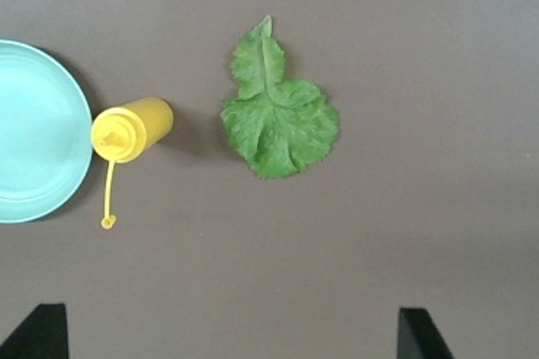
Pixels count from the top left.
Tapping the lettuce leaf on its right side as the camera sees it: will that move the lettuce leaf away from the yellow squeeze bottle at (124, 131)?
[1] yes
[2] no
2

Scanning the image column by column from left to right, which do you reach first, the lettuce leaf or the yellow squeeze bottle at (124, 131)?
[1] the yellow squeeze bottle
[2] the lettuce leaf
1

